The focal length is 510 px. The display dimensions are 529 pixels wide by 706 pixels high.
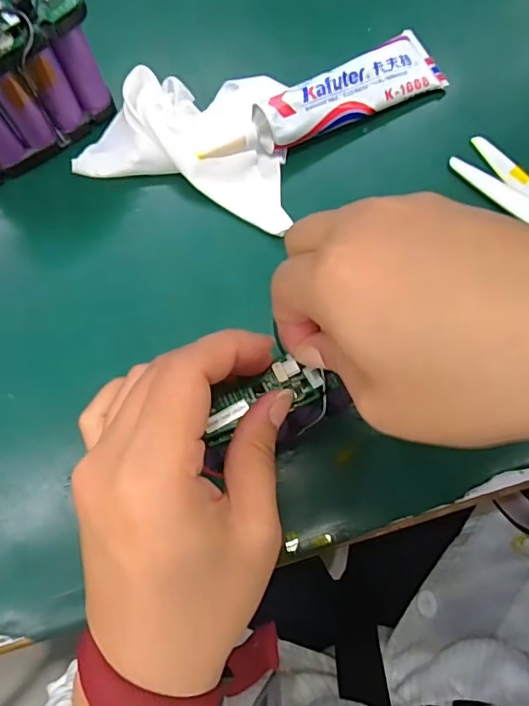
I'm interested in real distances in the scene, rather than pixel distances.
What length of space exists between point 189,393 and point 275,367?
58 mm

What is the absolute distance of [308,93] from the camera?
319 mm

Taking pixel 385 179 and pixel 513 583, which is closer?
pixel 385 179

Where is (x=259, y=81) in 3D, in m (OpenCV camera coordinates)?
(-0.004, -0.186, 0.350)

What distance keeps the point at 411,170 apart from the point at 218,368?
0.239 meters

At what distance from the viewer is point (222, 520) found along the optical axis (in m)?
0.167

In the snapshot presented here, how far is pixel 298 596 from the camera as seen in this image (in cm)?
53.9

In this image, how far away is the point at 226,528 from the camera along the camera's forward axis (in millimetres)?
166

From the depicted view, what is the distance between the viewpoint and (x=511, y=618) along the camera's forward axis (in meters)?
0.431

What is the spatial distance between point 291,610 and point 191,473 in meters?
0.451

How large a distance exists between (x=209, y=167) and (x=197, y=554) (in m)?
0.252

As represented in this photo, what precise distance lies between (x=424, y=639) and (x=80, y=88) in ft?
1.474

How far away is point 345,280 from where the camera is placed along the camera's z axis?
142 mm

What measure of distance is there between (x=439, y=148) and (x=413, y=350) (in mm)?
257

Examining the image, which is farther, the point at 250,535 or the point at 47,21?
the point at 47,21

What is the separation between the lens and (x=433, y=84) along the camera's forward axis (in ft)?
1.125

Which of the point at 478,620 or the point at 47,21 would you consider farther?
the point at 478,620

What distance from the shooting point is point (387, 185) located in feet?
1.122

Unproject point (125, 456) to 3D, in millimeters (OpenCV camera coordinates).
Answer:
(-42, 31, 154)

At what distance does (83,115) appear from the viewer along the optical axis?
0.336 metres

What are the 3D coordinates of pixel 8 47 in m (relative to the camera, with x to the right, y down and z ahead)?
(-0.134, -0.160, 0.267)

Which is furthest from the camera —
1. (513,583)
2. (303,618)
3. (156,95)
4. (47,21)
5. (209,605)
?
(303,618)

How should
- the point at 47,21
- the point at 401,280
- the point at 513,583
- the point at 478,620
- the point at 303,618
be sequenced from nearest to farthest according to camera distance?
the point at 401,280 < the point at 47,21 < the point at 478,620 < the point at 513,583 < the point at 303,618
